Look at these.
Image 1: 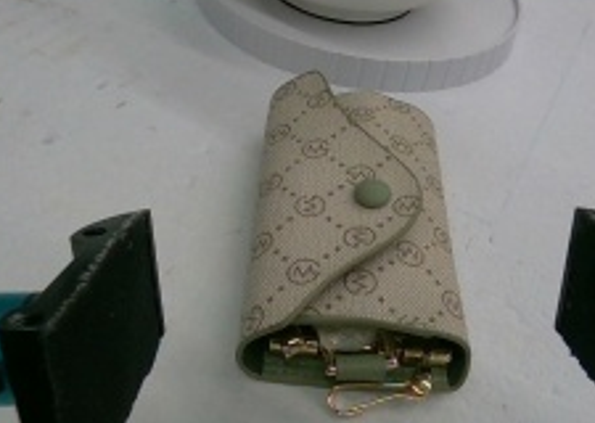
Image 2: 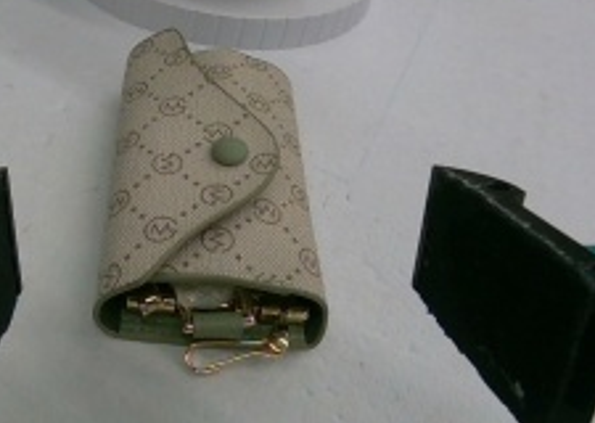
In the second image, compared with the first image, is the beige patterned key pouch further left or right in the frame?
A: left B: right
A
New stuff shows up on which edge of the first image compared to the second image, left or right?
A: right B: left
B
